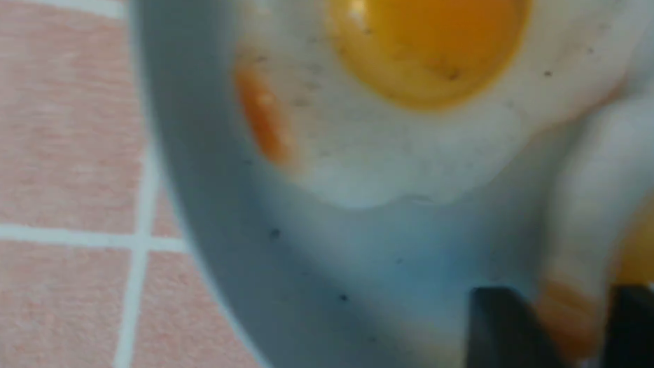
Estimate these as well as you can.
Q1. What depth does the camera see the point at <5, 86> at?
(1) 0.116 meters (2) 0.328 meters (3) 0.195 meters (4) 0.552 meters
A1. 1

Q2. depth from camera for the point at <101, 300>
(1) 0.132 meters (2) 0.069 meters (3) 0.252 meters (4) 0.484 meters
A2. 1

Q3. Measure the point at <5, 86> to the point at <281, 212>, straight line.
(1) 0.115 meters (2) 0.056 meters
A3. 2

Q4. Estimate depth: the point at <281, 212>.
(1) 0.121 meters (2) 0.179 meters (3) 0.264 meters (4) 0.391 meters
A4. 1

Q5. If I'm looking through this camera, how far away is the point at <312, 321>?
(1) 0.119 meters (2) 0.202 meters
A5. 1

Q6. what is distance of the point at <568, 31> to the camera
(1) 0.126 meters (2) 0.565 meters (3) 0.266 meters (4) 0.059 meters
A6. 1

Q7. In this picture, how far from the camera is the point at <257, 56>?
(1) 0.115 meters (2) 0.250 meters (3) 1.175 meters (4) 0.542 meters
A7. 1

